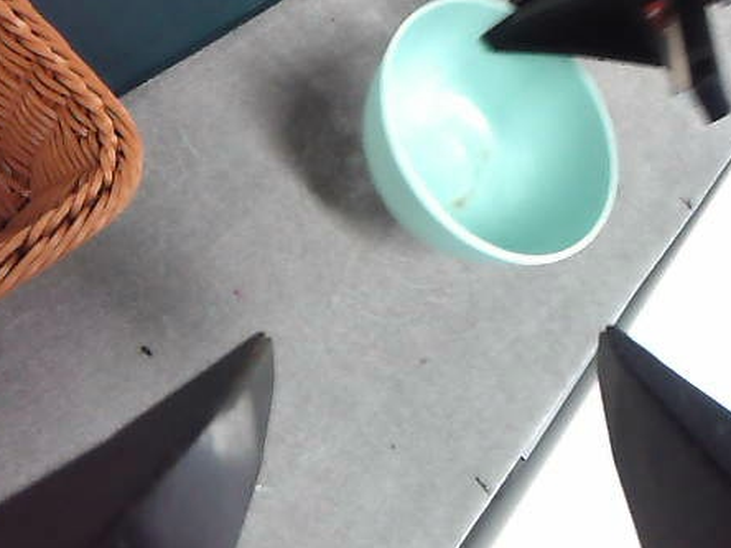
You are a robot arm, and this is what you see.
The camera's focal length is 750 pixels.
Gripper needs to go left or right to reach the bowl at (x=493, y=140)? Should be right.
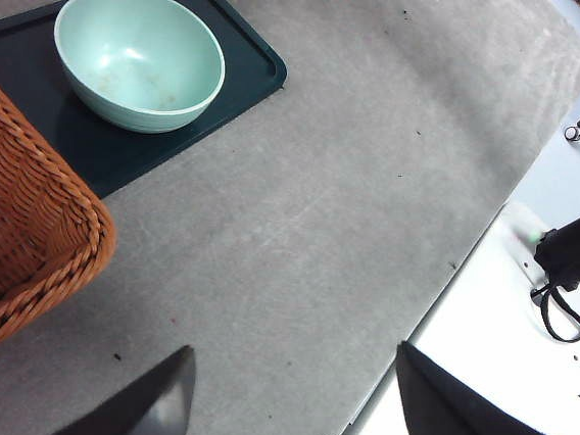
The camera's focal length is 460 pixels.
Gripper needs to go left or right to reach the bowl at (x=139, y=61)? Should be left.
